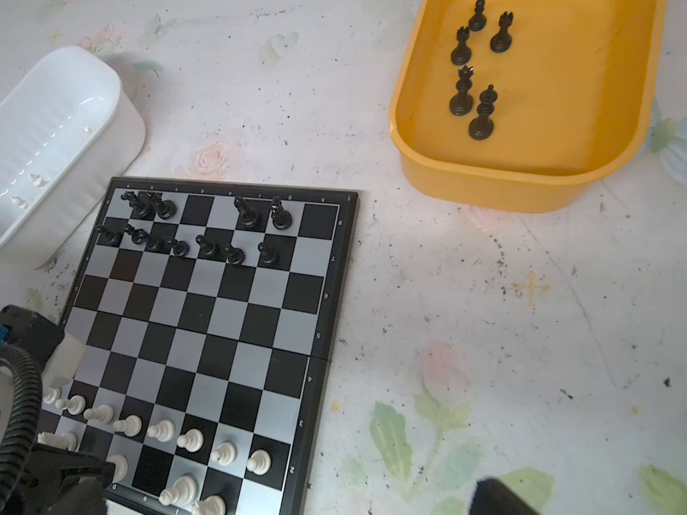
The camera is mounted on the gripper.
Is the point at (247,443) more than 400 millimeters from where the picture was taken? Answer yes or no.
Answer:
No.
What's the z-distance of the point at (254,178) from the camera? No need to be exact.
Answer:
Approx. 39 centimeters.
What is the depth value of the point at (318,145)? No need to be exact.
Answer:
Approx. 39 centimeters.
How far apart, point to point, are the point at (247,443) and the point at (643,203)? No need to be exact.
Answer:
Approx. 35 centimeters.
